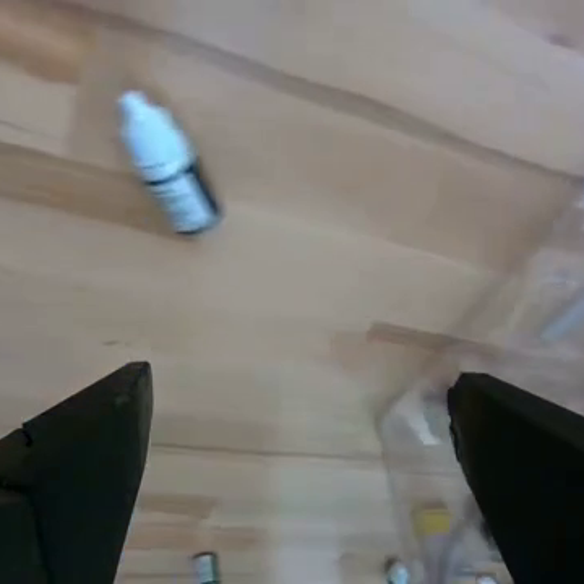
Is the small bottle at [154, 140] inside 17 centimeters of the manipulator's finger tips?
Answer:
Yes.
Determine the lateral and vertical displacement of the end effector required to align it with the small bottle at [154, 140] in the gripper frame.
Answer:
Left by 4.2 centimeters, up by 4.6 centimeters.
